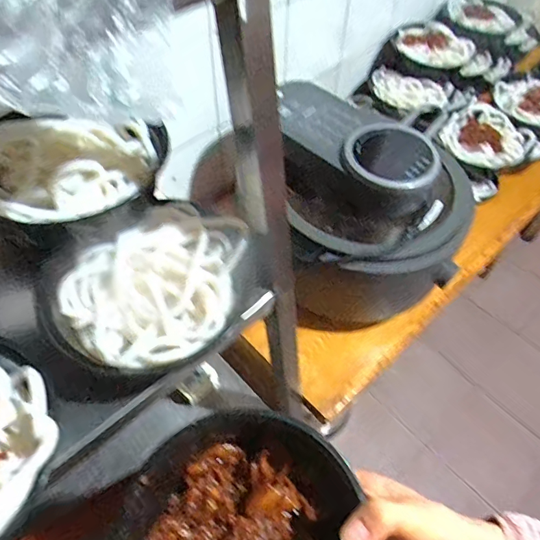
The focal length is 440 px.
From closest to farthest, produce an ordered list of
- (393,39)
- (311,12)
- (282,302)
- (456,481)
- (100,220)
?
(100,220)
(282,302)
(311,12)
(393,39)
(456,481)

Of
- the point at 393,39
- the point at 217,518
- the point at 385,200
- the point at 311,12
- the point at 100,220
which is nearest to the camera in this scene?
the point at 217,518

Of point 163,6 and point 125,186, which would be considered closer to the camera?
point 163,6

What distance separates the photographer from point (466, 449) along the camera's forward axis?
1533mm

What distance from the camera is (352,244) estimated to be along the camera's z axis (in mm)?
532

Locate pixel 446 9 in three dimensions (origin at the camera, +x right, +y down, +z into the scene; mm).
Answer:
(402, -593, 996)

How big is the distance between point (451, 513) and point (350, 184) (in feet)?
1.199

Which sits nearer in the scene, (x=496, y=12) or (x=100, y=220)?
(x=100, y=220)

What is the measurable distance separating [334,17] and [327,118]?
335 millimetres

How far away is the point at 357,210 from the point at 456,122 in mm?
441

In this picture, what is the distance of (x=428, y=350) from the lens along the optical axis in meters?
1.642

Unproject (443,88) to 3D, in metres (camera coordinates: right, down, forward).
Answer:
(0.353, -0.368, 0.889)

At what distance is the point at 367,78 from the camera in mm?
935

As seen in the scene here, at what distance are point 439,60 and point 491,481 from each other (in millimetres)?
1353

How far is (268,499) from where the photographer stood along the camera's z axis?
1.087 feet

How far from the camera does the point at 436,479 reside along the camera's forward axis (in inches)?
60.73

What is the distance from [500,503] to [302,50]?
1.504 m

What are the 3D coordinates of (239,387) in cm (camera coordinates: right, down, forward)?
(-4.7, 18.0, 66.9)

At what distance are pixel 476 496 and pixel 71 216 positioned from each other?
1.613m

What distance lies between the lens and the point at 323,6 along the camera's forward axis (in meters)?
0.810

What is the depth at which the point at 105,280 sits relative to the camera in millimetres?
362

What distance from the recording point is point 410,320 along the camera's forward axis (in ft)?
2.243
